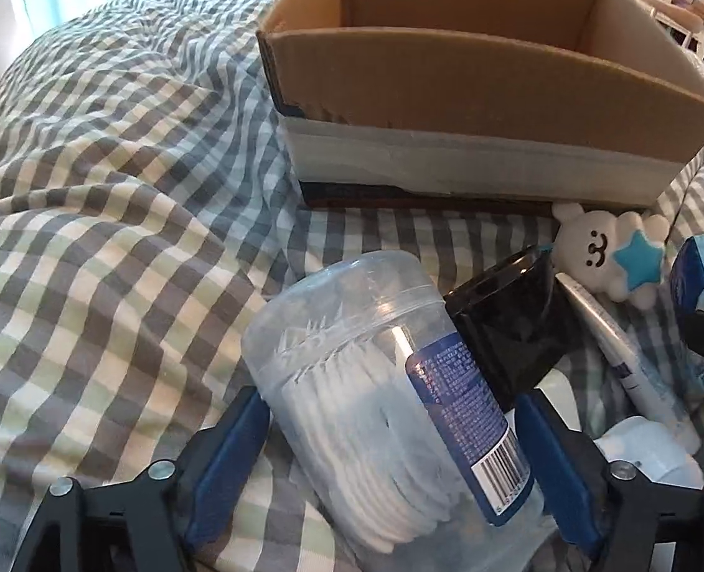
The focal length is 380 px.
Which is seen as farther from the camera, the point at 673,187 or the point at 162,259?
the point at 673,187

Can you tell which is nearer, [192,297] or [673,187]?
[192,297]

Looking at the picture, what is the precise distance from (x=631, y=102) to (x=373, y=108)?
0.111 meters

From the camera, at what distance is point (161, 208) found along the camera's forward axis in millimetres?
142

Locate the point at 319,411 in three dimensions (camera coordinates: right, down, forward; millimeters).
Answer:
(-8, 31, 91)

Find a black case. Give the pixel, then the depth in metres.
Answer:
(505, 327), 0.135 metres

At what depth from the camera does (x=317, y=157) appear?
17.1 cm

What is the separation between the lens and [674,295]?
0.139 m

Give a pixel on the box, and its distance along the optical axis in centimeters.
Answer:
(487, 109), 13.4 centimeters

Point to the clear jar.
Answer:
(381, 407)

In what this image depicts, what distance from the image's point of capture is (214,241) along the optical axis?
150 millimetres

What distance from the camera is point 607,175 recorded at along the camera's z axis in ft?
0.516

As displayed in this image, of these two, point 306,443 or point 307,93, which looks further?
point 307,93

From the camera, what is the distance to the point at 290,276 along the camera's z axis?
177 mm

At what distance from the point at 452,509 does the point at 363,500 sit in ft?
0.074

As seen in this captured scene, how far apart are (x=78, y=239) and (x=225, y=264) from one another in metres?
0.060

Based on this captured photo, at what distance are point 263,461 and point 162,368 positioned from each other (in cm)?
4.1

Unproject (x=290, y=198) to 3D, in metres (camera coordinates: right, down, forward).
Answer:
(-0.033, -0.046, 0.198)

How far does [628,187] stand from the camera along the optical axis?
163mm

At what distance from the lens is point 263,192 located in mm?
202
